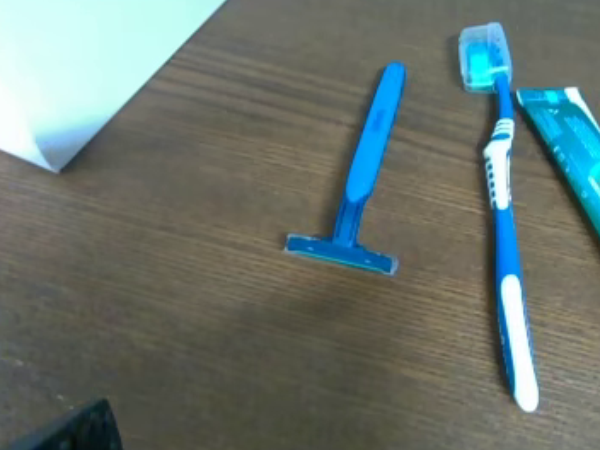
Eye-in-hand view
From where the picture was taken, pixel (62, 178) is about 248 mm away.
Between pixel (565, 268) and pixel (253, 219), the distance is 129 mm.
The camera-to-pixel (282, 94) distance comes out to 270 mm.
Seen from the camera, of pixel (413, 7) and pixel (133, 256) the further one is pixel (413, 7).
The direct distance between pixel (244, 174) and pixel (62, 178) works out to 75 mm.
